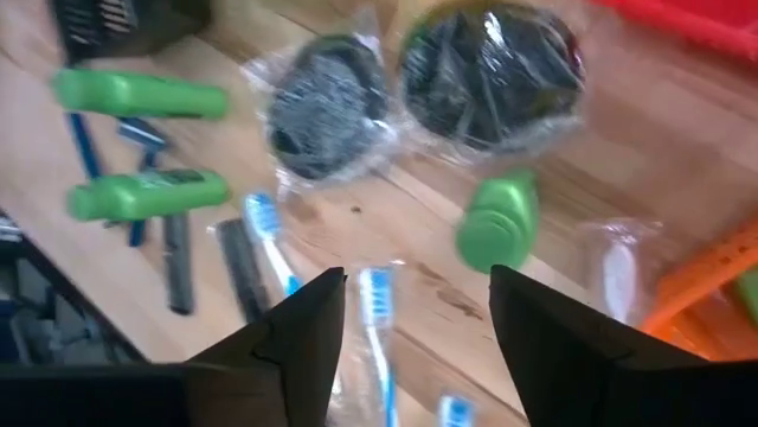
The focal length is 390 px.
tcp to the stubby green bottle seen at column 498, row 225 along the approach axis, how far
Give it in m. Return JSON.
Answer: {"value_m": 0.020}
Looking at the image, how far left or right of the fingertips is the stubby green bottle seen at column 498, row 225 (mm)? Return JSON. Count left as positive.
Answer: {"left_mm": -26}
